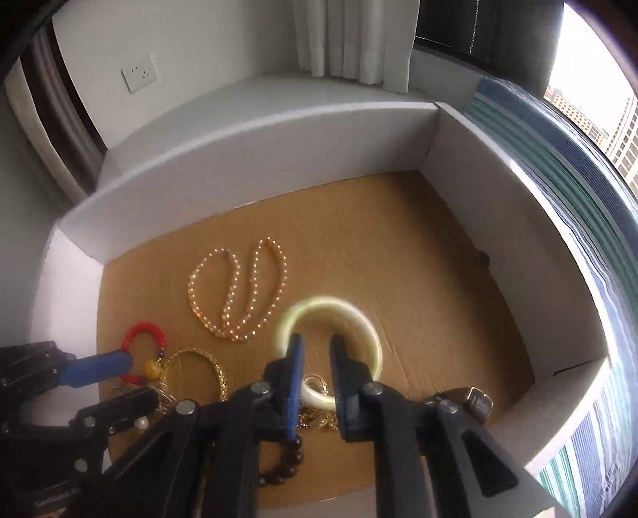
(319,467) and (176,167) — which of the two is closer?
(319,467)

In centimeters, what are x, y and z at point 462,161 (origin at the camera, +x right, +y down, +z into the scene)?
(14.7, -11.3, 19.4)

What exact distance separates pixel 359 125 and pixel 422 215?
0.117 metres

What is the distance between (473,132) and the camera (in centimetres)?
16.6

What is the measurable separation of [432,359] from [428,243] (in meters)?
0.115

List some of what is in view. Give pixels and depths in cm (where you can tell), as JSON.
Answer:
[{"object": "pale green jade bangle", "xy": [330, 305]}, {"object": "box", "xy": [259, 132], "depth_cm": 18.4}]

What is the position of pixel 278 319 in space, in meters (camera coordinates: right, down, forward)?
(-0.031, 0.038, 0.206)

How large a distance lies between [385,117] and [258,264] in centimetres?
19.2

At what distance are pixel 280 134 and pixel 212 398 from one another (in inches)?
9.34

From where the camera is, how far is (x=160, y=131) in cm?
44.0

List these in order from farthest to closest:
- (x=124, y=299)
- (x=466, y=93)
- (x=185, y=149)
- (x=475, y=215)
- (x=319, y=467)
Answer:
(x=466, y=93) → (x=124, y=299) → (x=475, y=215) → (x=185, y=149) → (x=319, y=467)

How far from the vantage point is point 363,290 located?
21.3 cm

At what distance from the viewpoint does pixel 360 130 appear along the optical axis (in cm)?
20.6

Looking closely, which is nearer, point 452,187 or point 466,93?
point 452,187

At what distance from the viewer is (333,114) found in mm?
187

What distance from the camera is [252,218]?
0.843 feet

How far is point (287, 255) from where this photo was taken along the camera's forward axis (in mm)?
234

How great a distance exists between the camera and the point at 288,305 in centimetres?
21.2
